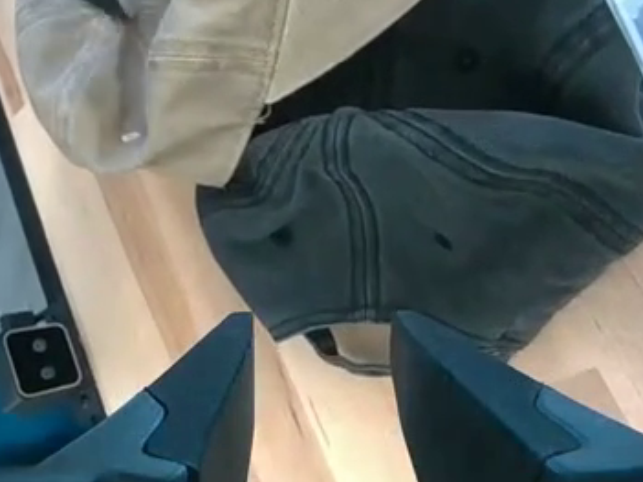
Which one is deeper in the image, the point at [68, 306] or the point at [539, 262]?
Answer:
The point at [68, 306].
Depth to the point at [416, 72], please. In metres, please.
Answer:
0.269 m.
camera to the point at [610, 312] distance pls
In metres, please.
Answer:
0.240 m.
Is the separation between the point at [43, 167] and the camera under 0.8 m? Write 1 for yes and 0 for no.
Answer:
1
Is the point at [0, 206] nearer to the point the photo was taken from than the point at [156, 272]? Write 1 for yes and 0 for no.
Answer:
0
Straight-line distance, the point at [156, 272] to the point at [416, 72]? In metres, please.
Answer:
0.191 m.
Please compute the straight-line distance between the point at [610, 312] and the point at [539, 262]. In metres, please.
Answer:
0.043 m.
